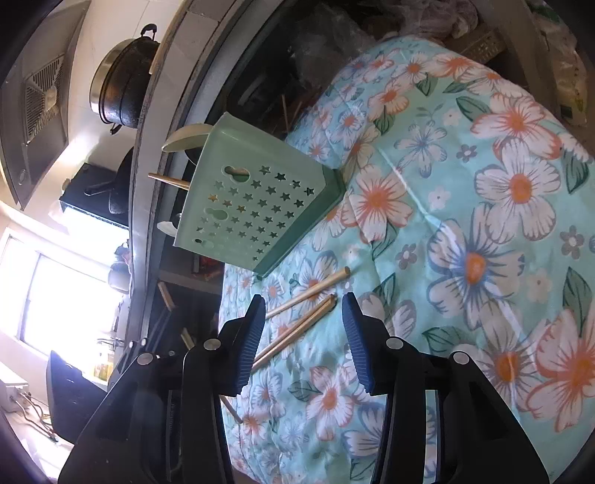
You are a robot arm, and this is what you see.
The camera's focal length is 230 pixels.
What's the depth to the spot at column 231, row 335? Roughly 9 centimeters.
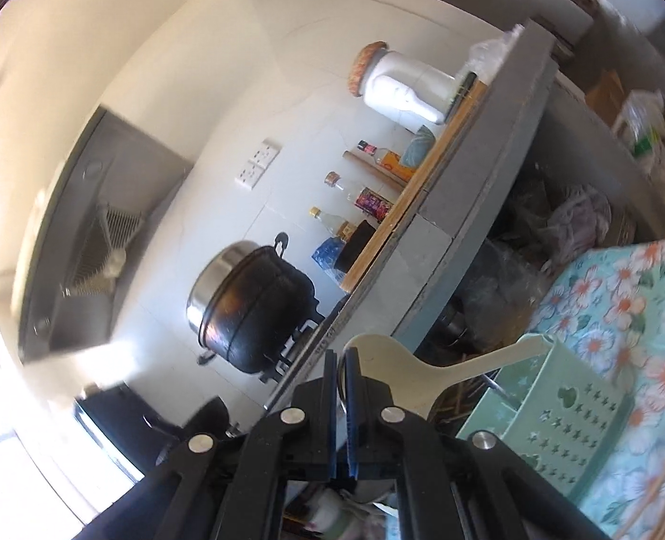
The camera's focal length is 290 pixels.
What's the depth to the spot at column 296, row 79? Roughly 96 centimeters.
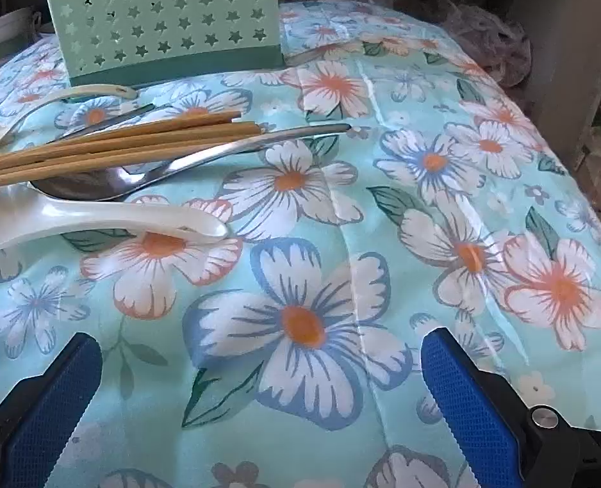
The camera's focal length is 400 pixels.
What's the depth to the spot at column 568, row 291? Roughly 15 centimeters.
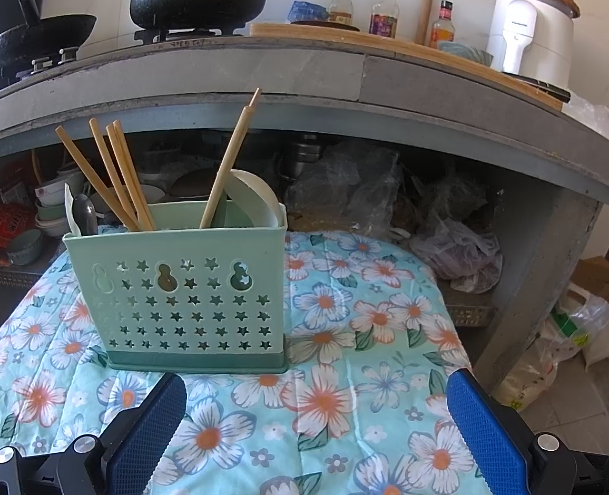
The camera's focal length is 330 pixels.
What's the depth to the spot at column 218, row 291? Roughly 24 centimeters.
